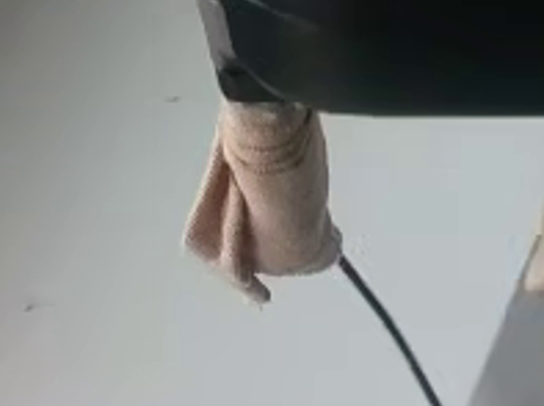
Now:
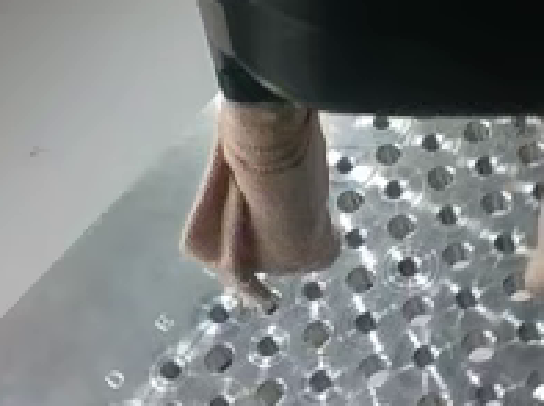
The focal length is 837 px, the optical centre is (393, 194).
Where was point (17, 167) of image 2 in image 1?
[16, 325]
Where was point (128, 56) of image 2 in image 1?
[104, 186]
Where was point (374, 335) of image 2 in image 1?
out of view
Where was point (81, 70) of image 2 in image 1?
[58, 209]
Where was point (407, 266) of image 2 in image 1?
out of view
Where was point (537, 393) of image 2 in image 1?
out of view
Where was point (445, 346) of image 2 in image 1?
out of view
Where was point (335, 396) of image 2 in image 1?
out of view
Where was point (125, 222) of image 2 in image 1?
out of view
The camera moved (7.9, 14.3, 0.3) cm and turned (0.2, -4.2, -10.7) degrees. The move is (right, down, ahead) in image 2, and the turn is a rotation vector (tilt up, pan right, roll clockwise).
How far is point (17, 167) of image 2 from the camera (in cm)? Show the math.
Match in image 1: (16, 325)
Lens distortion: small
With the camera's turn undone = (16, 325) rotated by (-0.2, 4.2, 10.7) degrees = (70, 259)
Shift in y = 259 - 167 = 92 px
Pixels from centre = 259 - 194 = 65 px
Depth = (focal length · move down - pixels from centre · move ahead) / shift = (837 · 14.3 - 65 · 0.3) / 92 = (11969.1 - 19.5) / 92 = 11949.6 / 92 = 129.9 cm
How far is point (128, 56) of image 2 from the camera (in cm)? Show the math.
Match in image 1: (104, 186)
Lens distortion: small
With the camera's turn undone = (104, 186) rotated by (-0.2, 4.2, 10.7) degrees = (177, 142)
Shift in y = 142 - 56 = 86 px
Pixels from centre = 142 - 194 = -52 px
Depth = (focal length · move down - pixels from centre · move ahead) / shift = (837 · 14.3 - (-52) · 0.3) / 86 = (11969.1 - (-15.6)) / 86 = 11984.7 / 86 = 139.4 cm
